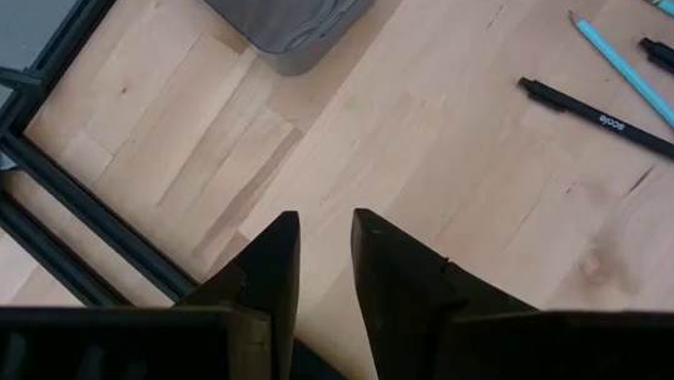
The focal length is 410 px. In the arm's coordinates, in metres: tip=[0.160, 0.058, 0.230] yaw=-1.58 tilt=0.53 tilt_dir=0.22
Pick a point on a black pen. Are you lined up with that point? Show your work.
Black pen: pixel (550, 97)
Where the gripper would land: (332, 229)
Error right in the picture ≈ 0.177 m
Error up in the picture ≈ 0.105 m
Picture right, in the arm's axes = (cos(yaw), sin(yaw)) = (cos(-1.58), sin(-1.58)) = (-0.009, -1.000)
Picture up, in the arm's axes = (-sin(yaw), cos(yaw)) = (1.000, -0.009)
Move = error right × picture right + error up × picture up = 0.177 × (-0.009, -1.000) + 0.105 × (1.000, -0.009) = (0.103, -0.178) m
Goal = tip + move = (0.160, 0.058) + (0.103, -0.178) = (0.263, -0.120) m
Distance to move = √(0.103² + (-0.178)²) = 0.206 m
Lined up (within 0.02 m)? 0.206 ≥ 0.02, so no
